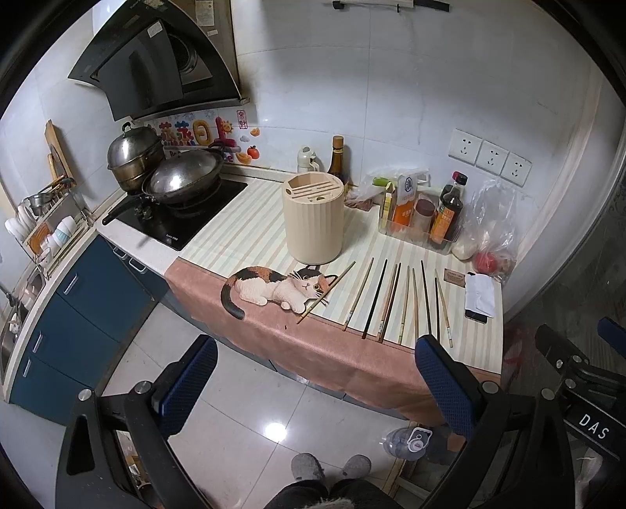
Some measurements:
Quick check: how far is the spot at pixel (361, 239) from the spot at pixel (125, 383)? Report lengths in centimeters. around 163.8 cm
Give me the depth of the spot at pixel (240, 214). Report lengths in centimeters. around 78.1 cm
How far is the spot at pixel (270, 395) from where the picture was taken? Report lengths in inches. around 42.5 in
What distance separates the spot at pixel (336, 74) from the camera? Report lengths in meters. around 0.517 m
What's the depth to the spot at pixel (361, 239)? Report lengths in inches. around 27.4 in
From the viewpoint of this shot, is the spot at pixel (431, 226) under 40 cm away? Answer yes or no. no
